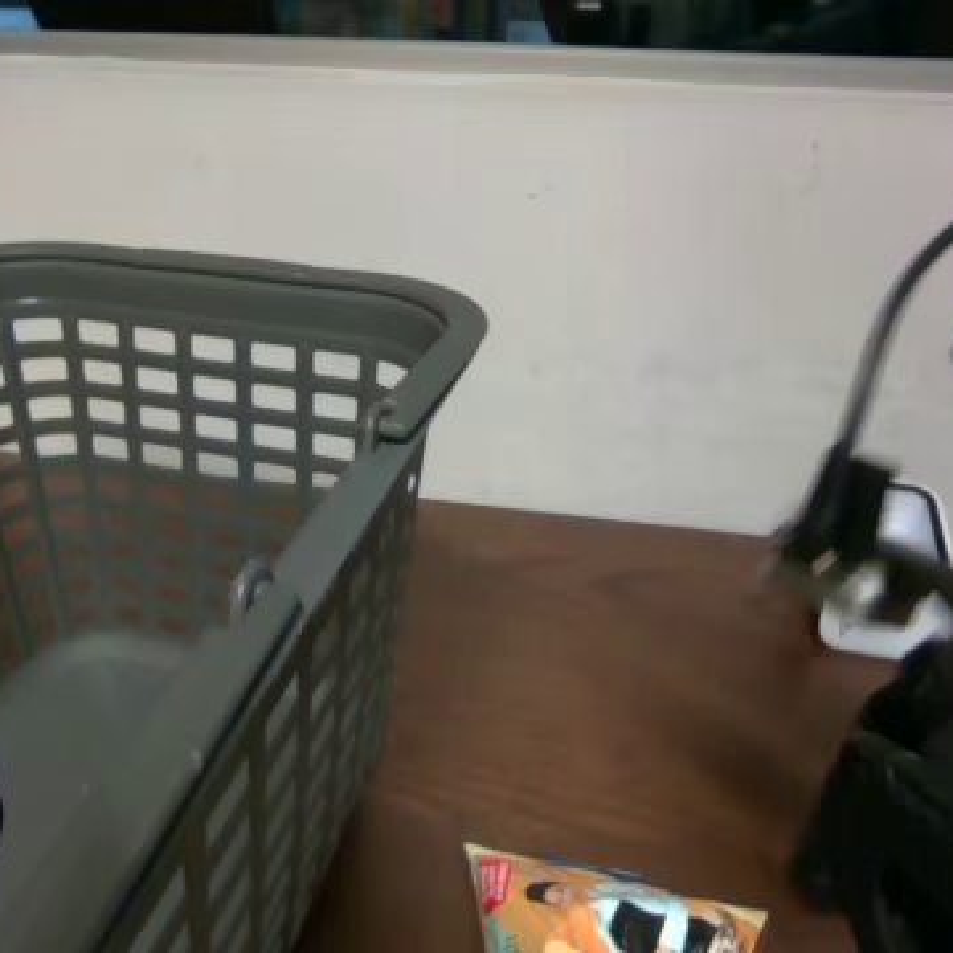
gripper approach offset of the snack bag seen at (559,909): 178 mm
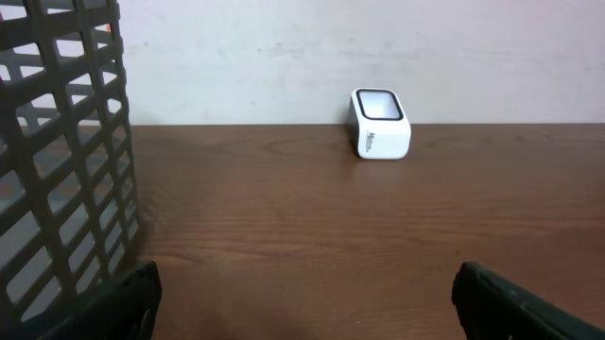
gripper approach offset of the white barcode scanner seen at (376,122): 416 mm
